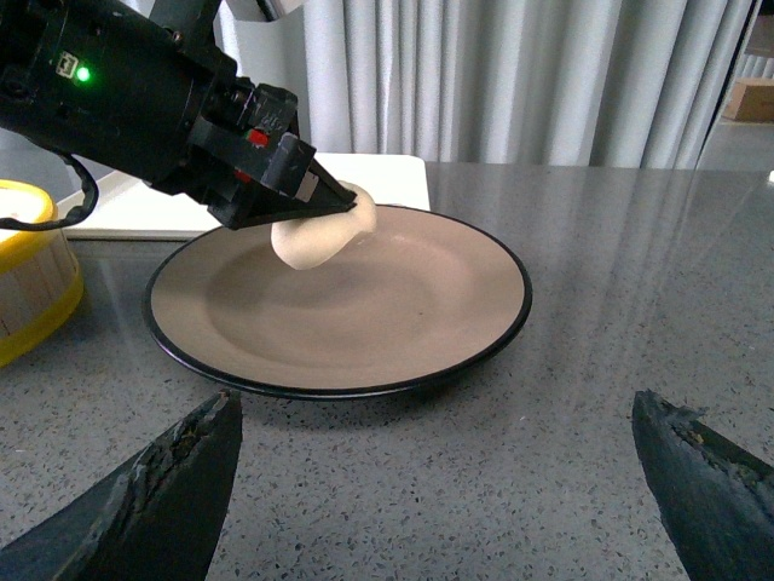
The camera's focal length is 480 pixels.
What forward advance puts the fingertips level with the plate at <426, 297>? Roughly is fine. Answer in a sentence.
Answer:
That'd be 20 cm.
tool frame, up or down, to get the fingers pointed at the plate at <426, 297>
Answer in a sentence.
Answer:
Go down.
